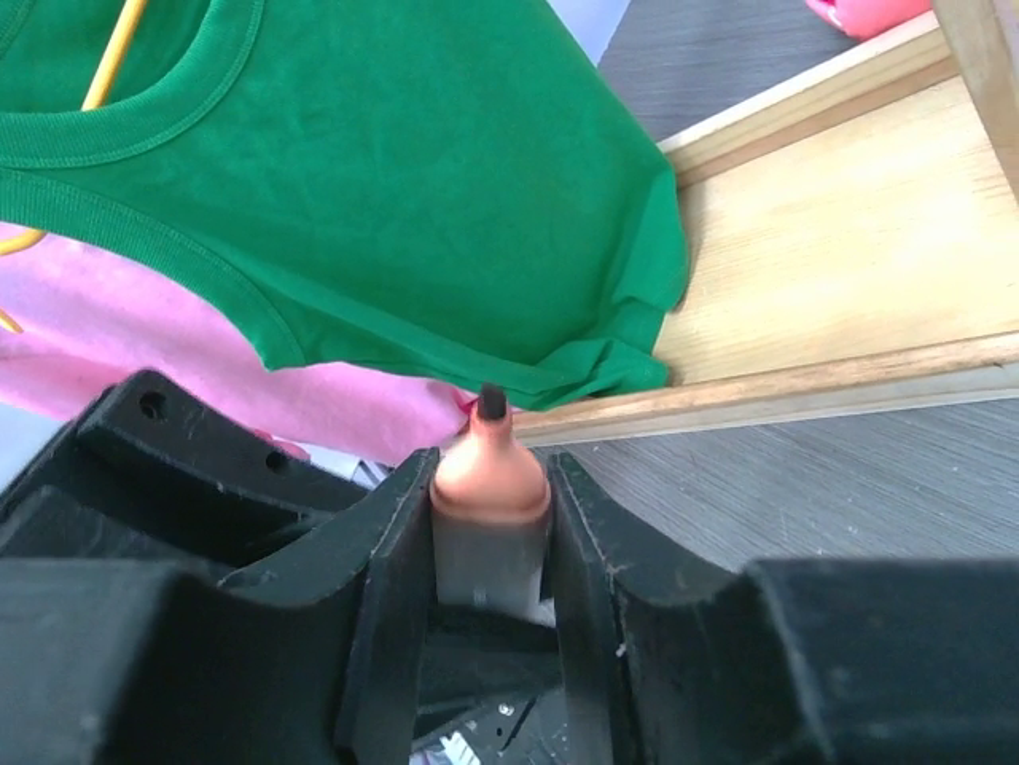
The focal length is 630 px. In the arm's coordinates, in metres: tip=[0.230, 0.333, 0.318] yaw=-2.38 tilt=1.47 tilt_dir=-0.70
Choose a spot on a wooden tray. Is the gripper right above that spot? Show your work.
Wooden tray: at (851, 214)
Spot straight below the gripper: (905, 630)
Error right in the picture: about 0.051 m, after correcting for the viewing angle (in raw pixels, the point is left of the landing spot)
Error up in the picture: about 0.258 m
Picture right, in the arm's axes = (cos(yaw), sin(yaw)) = (cos(-2.38), sin(-2.38)) = (-0.724, -0.690)
Picture up, in the arm's axes = (-sin(yaw), cos(yaw)) = (0.690, -0.724)
Move = error right * picture right + error up * picture up = 0.051 * (-0.724, -0.690) + 0.258 * (0.690, -0.724) = (0.141, -0.222) m
New position = tip + move = (0.230, 0.333) + (0.141, -0.222) = (0.371, 0.111) m
Length of the move = sqrt(0.141^2 + (-0.222)^2) = 0.263 m
Lined up (within 0.02 m)? 0.263 >= 0.02, so no
